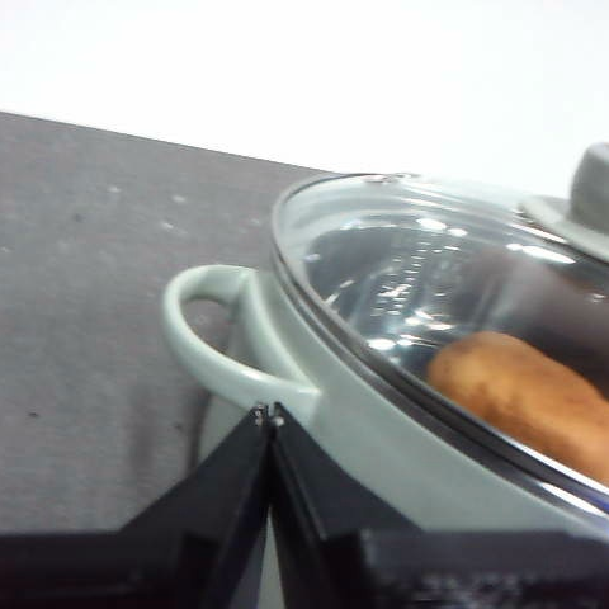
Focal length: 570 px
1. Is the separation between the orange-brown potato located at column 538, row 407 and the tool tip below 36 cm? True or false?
True.
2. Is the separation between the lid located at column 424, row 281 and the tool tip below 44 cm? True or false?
True.
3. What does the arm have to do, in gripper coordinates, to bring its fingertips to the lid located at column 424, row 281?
Right by 8.4 cm, down by 2.5 cm, forward by 18.0 cm.
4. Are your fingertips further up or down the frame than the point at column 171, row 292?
Down.
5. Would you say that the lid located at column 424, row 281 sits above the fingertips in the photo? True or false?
True.
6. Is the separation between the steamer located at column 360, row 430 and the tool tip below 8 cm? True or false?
True.
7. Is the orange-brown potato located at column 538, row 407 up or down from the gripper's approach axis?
Down.
